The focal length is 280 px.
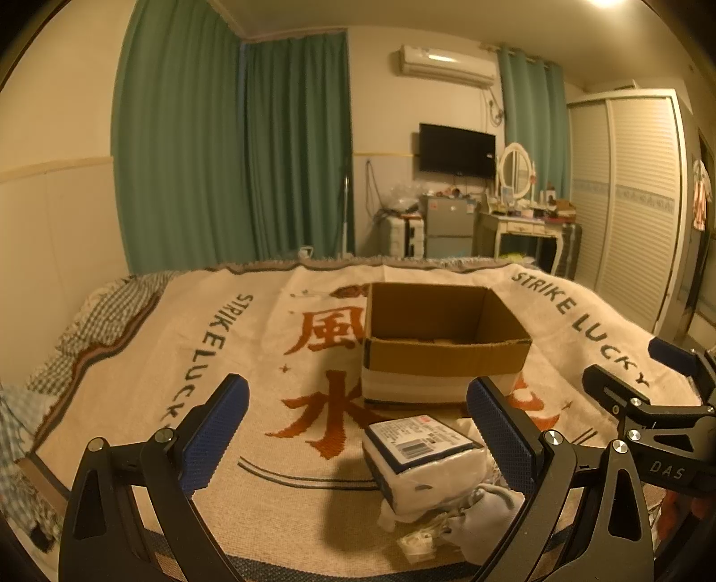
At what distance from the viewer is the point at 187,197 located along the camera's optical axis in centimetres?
125.4

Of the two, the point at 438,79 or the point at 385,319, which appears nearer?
the point at 385,319

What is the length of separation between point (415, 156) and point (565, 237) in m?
1.547

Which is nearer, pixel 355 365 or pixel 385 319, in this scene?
pixel 355 365

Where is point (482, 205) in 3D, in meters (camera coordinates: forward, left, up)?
(2.167, -1.133, 0.848)

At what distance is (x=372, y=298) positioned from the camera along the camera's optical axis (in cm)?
44.1

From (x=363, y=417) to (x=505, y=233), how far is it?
2224mm

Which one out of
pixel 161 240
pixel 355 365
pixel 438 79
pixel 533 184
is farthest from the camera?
pixel 533 184

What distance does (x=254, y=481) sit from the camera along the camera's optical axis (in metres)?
0.226

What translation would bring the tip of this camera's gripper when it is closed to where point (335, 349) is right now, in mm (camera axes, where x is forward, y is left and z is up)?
(354, 33, -50)

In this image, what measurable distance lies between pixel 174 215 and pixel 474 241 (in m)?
2.225

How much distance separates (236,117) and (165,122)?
3.470 feet

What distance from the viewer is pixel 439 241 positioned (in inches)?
79.20

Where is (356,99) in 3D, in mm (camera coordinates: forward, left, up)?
(1895, -20, 1716)

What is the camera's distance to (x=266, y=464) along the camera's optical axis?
0.254 m

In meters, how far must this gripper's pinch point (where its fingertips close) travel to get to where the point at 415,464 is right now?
0.110

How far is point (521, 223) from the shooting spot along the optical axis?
6.214ft

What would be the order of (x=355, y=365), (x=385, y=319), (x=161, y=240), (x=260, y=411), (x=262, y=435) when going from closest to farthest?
(x=262, y=435) → (x=260, y=411) → (x=355, y=365) → (x=385, y=319) → (x=161, y=240)

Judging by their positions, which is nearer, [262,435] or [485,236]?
[262,435]

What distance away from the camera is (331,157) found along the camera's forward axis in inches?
83.80

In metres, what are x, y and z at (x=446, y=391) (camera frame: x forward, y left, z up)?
(0.320, -0.116, -0.113)

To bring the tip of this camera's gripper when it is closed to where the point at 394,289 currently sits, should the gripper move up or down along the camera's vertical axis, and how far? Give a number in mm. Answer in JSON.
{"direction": "up", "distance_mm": 54}

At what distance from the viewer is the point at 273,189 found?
2199 millimetres

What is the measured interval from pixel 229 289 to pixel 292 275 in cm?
17.5

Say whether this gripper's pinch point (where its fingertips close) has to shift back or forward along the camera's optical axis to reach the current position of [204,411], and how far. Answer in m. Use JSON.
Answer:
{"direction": "back", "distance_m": 0.052}

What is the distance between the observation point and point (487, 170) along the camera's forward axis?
2058 mm

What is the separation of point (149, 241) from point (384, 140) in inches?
75.35
